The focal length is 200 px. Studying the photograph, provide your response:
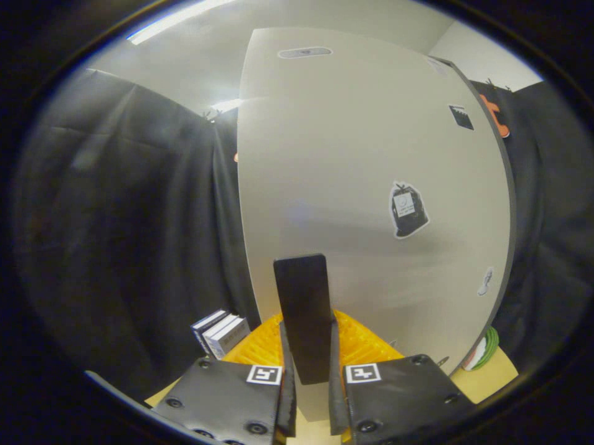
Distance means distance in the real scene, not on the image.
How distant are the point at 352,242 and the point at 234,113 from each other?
1.02 meters

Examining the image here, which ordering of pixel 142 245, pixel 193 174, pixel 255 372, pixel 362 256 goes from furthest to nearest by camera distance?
pixel 193 174 > pixel 142 245 > pixel 362 256 > pixel 255 372

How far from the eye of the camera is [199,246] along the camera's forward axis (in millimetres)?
767

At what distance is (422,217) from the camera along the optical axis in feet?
0.53

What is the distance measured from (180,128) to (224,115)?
0.25 meters

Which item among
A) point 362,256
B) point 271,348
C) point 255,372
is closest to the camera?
point 255,372

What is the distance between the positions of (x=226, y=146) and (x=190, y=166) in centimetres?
19.3

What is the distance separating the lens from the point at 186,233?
73.3 centimetres

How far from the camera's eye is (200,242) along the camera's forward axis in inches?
30.56

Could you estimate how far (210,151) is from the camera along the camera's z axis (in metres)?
0.86

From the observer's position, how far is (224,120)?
859 millimetres

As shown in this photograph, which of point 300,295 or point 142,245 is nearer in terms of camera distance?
point 300,295

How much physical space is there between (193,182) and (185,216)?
0.569 feet

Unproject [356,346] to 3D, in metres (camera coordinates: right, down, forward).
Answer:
(0.032, 0.081, 0.091)

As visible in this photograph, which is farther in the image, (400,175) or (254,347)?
(400,175)

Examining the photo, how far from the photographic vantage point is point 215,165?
83.9 centimetres

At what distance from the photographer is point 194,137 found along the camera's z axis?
31.23 inches

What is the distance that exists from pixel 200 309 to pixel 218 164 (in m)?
0.71

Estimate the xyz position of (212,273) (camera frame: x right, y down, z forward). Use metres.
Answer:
(-0.362, 0.242, 0.783)

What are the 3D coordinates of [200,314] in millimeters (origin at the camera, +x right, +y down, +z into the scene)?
(-402, 422, 678)

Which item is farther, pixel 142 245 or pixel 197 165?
pixel 197 165

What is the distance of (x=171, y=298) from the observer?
0.61 metres

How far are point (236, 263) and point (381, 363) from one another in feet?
2.69
